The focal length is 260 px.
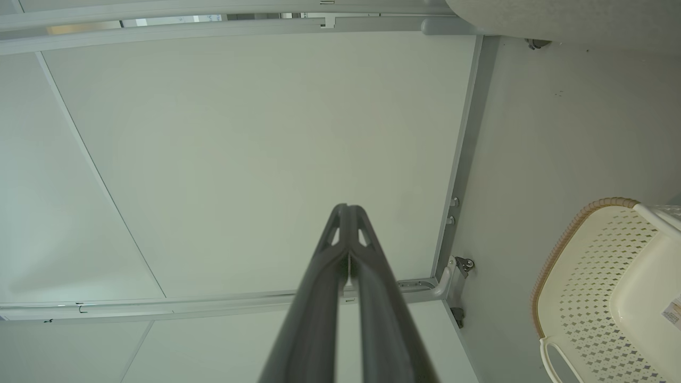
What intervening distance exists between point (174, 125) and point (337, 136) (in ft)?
1.592

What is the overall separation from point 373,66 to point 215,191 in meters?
0.641

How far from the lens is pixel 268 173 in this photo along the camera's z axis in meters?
0.859

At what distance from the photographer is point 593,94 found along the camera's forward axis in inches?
18.34

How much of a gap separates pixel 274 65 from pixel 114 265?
3.312ft

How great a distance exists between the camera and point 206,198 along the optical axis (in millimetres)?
887

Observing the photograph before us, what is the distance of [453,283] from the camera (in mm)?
1014

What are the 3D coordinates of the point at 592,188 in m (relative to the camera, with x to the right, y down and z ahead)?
(0.489, -0.006, 0.484)

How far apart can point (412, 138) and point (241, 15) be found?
587 millimetres

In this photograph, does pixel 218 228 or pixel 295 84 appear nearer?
pixel 295 84

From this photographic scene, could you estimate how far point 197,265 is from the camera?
1029mm

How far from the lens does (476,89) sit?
2.539 feet

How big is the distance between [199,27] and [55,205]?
0.818 metres

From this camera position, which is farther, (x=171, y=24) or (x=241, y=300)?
(x=241, y=300)

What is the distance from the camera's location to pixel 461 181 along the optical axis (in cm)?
96.0

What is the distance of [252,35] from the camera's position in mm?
671

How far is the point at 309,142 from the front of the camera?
0.817m

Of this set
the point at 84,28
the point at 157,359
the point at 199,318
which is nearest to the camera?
the point at 84,28

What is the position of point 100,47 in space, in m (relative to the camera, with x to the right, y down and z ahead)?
(-0.633, -0.382, 0.658)

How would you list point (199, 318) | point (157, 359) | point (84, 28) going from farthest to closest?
point (199, 318) > point (157, 359) > point (84, 28)

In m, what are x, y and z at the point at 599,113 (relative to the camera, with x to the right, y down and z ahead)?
(0.479, -0.143, 0.458)

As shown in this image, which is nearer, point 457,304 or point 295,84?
point 295,84

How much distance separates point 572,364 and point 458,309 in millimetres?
666
